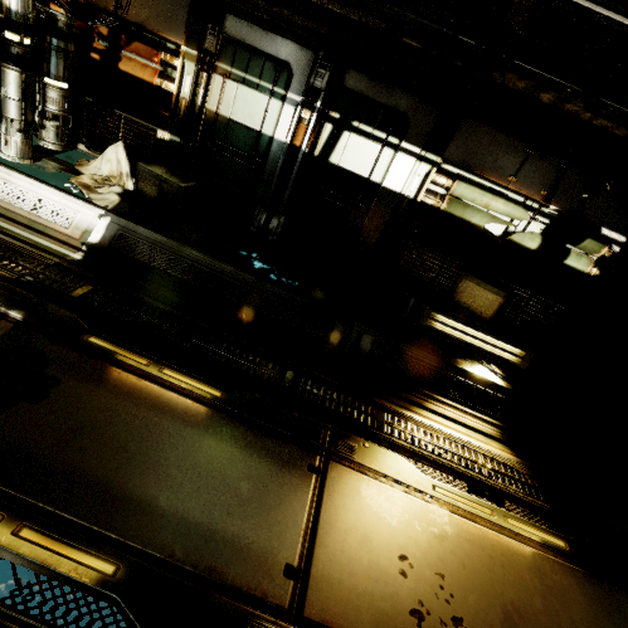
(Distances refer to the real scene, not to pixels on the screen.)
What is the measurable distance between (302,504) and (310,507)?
0.07m

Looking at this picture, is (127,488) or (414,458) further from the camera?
(414,458)

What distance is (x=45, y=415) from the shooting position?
2.96m

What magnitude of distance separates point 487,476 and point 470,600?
4.94ft

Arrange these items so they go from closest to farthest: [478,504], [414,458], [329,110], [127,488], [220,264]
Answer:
[127,488] < [478,504] < [414,458] < [220,264] < [329,110]

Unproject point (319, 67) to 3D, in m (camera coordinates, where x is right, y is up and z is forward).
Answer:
(0.06, 3.35, 5.62)

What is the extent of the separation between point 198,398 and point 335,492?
150 centimetres

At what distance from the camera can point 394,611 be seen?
2768 mm

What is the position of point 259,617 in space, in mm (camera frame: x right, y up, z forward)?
(-330, -1843, 2369)

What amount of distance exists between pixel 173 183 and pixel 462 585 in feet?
18.5

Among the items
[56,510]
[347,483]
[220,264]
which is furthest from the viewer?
[220,264]

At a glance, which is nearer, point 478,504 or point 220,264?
point 478,504

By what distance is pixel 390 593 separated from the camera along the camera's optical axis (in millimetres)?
2863

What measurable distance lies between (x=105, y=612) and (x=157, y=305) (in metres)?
3.25

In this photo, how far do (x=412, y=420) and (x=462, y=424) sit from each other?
0.83 m

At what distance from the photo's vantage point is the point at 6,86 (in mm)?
4981

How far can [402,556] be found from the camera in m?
3.15

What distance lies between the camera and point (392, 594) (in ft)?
9.38

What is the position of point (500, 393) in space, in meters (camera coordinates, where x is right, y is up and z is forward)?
(2.42, -1.04, 5.32)

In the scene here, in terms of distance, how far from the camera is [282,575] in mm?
2668

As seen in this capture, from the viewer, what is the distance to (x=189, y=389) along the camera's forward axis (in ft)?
12.1

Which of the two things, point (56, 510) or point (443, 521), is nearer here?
point (56, 510)

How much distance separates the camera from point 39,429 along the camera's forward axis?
285 centimetres
